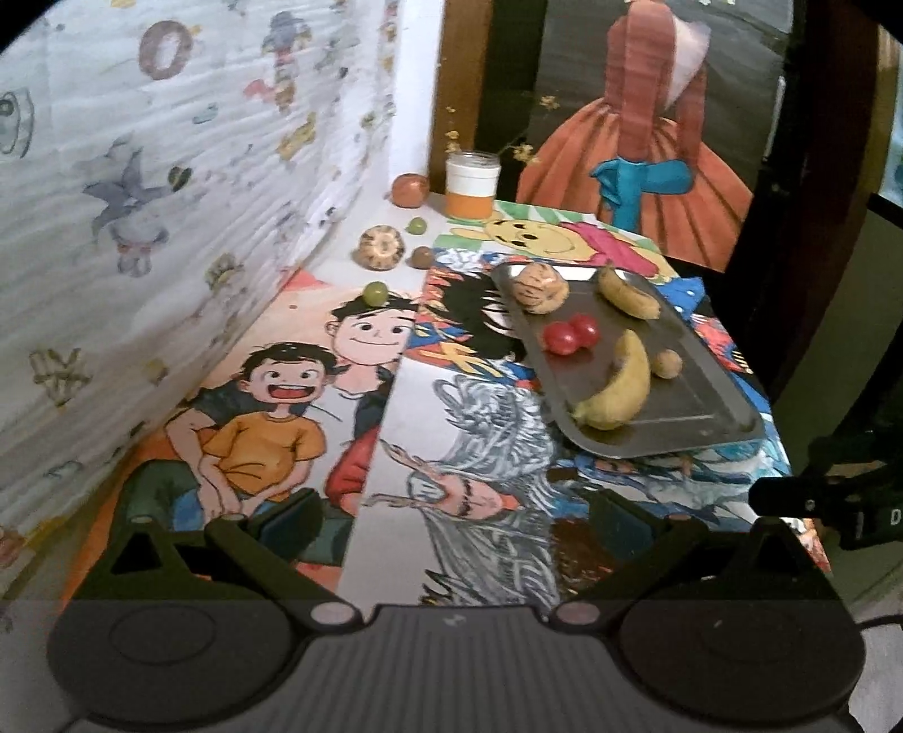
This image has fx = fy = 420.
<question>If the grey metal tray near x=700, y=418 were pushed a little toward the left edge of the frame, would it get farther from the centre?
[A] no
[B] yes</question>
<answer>A</answer>
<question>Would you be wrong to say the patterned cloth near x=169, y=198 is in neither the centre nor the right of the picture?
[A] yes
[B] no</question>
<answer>B</answer>
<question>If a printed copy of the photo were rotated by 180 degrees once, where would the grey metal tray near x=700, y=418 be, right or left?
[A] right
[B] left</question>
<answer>B</answer>
